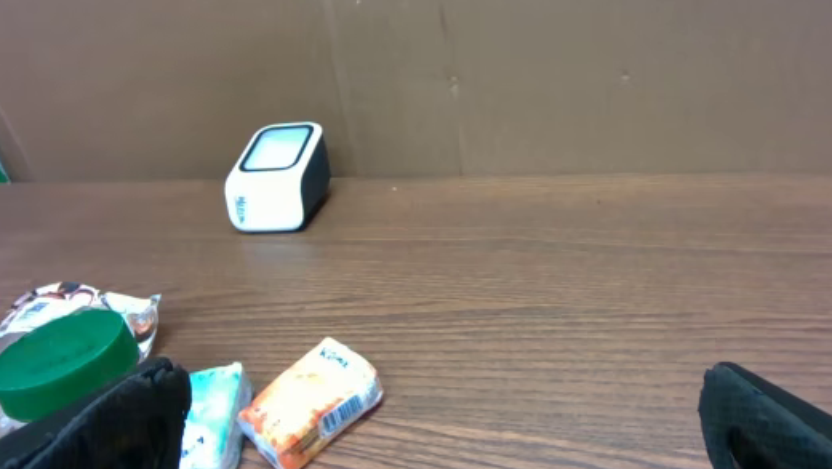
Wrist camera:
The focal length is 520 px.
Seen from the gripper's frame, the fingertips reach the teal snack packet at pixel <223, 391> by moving 14.4 cm left, 17.1 cm down and 16.8 cm forward.
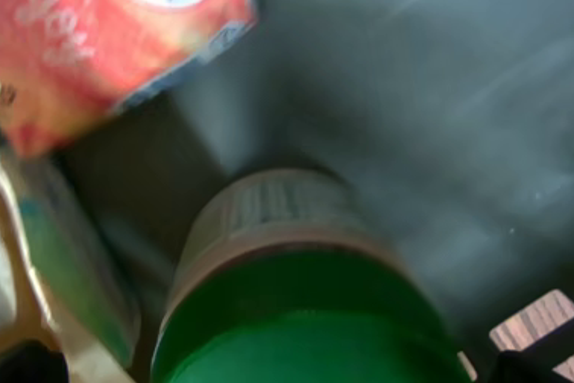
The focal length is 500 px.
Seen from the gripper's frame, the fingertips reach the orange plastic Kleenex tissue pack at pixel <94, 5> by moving 4.0 cm left, 6.2 cm up and 5.2 cm forward.
